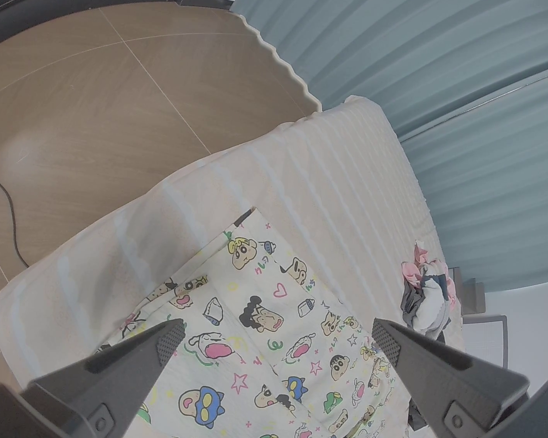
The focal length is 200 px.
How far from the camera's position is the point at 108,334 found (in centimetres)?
13.7

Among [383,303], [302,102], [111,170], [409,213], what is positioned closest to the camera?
[383,303]

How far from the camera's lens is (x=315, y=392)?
243 mm

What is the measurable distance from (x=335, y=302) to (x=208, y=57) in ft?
4.181

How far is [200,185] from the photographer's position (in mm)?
252

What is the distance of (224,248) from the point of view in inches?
9.42

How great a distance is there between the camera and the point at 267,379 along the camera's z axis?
0.207 meters

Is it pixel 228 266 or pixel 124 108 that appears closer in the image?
pixel 228 266

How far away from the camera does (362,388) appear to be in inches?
12.14

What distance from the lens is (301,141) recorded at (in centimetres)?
41.3

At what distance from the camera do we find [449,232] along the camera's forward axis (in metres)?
1.285

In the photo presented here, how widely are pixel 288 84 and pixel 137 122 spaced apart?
108.5cm

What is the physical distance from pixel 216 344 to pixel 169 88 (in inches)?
37.59

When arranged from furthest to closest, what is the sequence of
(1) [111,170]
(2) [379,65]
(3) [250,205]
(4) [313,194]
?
(2) [379,65], (1) [111,170], (4) [313,194], (3) [250,205]

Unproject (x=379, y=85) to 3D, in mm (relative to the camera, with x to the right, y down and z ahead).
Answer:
(680, -874, 1059)

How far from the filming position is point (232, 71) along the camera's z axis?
3.193 feet

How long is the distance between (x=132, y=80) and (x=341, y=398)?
3.891 feet

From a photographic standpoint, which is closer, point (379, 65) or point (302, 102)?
point (379, 65)

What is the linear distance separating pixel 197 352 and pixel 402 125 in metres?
1.529

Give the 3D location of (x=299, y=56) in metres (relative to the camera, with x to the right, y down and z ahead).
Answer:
(0.182, -1.212, 1.243)

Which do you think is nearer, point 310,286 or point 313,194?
point 310,286

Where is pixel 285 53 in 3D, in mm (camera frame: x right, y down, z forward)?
(81, -1280, 1276)

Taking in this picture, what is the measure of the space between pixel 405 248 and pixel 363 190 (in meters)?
0.302
